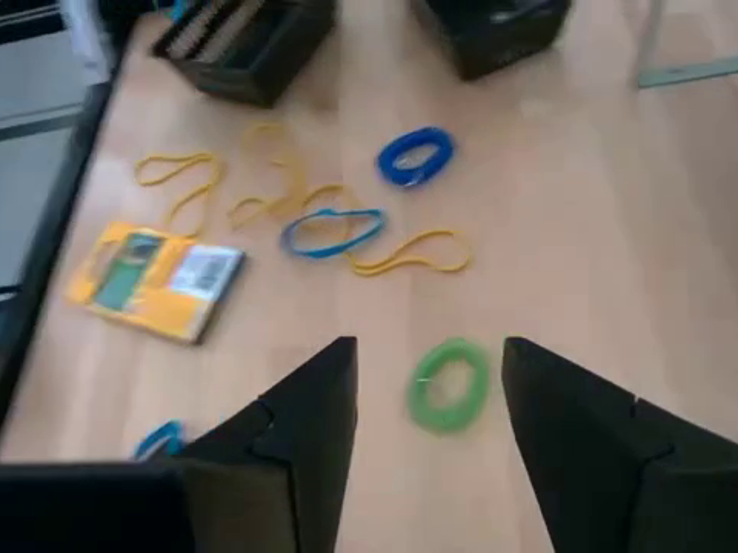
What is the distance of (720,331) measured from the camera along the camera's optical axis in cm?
26.6

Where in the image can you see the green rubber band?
(448, 383)

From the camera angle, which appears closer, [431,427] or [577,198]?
[431,427]

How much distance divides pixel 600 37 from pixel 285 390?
1.389 ft

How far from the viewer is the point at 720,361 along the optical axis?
259 mm

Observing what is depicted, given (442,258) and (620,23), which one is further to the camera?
(620,23)

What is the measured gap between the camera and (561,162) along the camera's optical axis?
0.341 m

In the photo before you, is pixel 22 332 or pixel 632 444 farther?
pixel 22 332

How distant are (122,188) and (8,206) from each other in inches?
64.54

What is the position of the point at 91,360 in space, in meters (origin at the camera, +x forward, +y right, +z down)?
(0.356, -0.193, 0.058)

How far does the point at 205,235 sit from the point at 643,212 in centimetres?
30.8

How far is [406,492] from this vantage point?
0.874 ft

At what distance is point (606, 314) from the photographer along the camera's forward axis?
0.935 ft

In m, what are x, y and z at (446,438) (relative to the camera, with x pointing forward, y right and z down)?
(0.274, 0.043, 0.089)

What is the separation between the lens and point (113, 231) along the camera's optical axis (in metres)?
0.391

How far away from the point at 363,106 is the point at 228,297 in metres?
0.190

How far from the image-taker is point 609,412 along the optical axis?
0.226 ft

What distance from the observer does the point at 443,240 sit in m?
0.334
